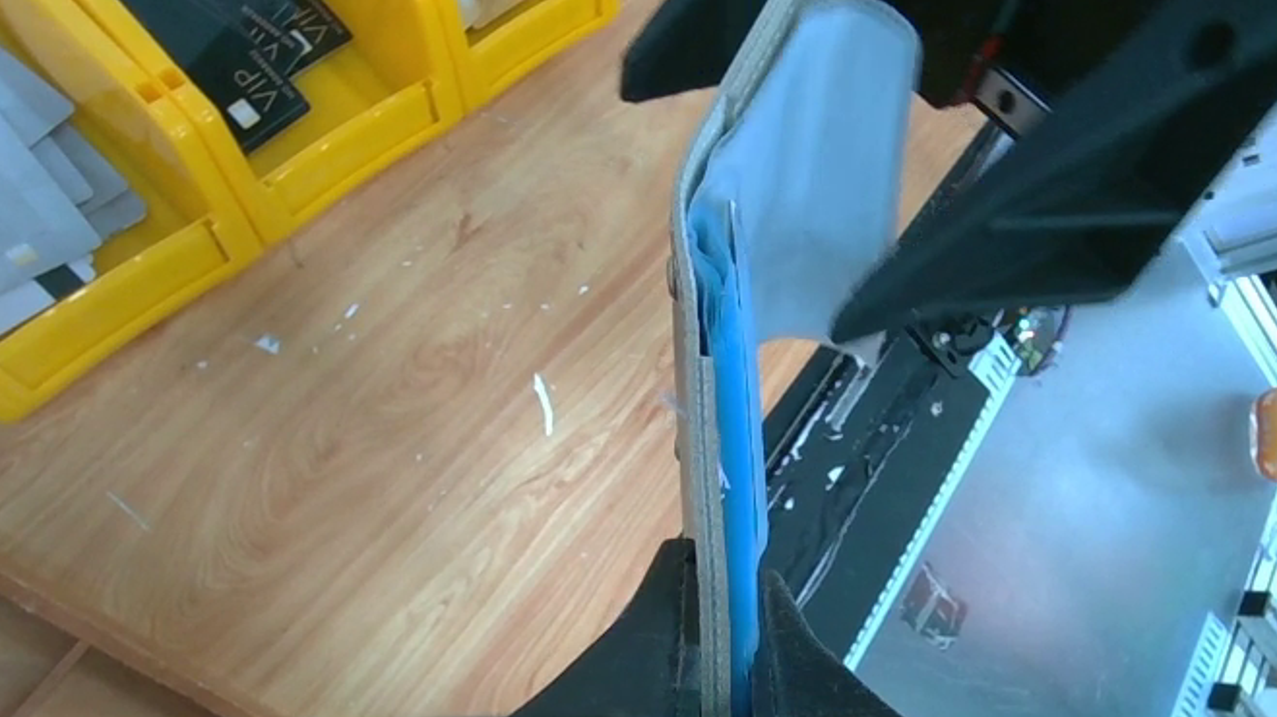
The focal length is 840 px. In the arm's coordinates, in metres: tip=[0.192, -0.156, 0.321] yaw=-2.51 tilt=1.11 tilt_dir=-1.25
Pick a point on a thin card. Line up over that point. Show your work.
Thin card: at (33, 93)
Where the gripper would land: (410, 587)
Error right in the picture ≈ -0.164 m
Error up in the picture ≈ 0.192 m
Picture right, in the arm's axes = (cos(yaw), sin(yaw)) = (cos(-2.51), sin(-2.51)) = (-0.807, -0.590)
Picture up, in the arm's axes = (-sin(yaw), cos(yaw)) = (0.590, -0.807)
Move = error right × picture right + error up × picture up = -0.164 × (-0.807, -0.590) + 0.192 × (0.590, -0.807) = (0.246, -0.058) m
New position = tip + move = (0.192, -0.156) + (0.246, -0.058) = (0.438, -0.214) m
Length of the move = √(0.246² + (-0.058)²) = 0.253 m
Already lined up (within 0.02 m)? 0.253 ≥ 0.02, so no
